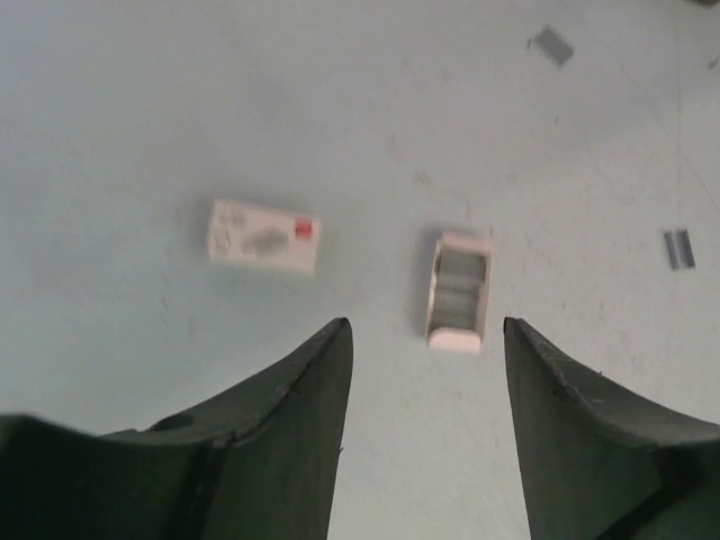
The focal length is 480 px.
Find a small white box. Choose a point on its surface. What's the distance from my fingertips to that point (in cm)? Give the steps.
Where the fingertips would meet: at (427, 329), depth ≈ 14.9 cm
Small white box: at (262, 236), depth ≈ 24.9 cm
Forward = object depth - fingertip depth = 24.9 - 14.9 = 10.0 cm
Right of the fingertips ≈ -8.6 cm
Down from the fingertips ≈ -3.6 cm
Distance = √(forward² + right² + down²) = √(10.0² + (-8.6)² + (-3.6)²) = 13.7 cm
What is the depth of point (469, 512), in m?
0.26
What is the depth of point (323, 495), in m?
0.11
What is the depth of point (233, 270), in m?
0.26
